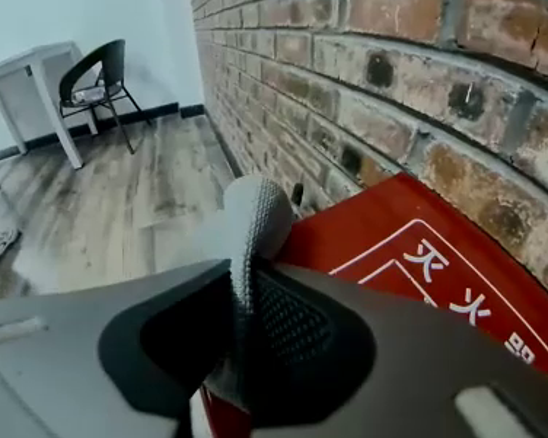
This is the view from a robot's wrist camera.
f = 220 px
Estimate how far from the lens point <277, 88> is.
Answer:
0.367 m
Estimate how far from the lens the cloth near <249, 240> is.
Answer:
0.106 m
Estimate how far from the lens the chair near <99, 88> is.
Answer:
0.908 m
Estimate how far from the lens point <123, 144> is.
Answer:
1.228 m
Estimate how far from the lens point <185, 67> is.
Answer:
1.223 m
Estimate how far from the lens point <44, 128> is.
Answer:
1.137 m
